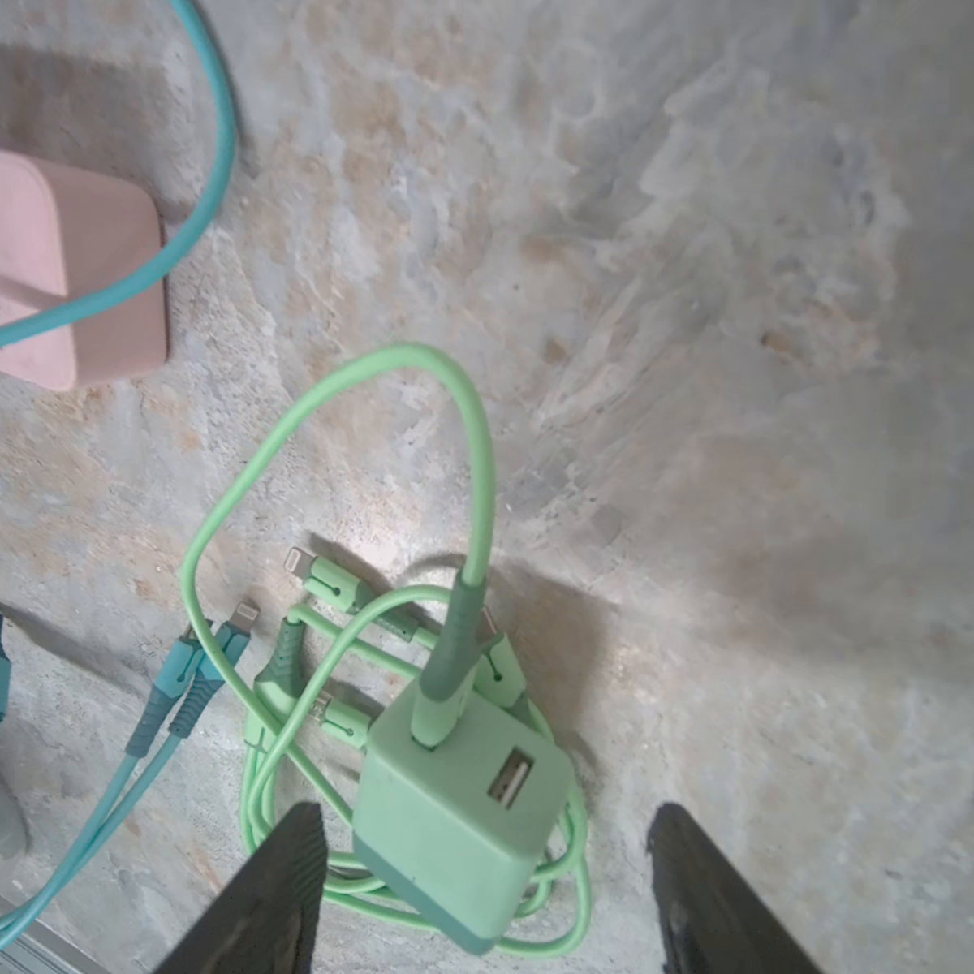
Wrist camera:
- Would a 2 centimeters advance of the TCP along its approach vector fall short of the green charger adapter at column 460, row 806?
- nope
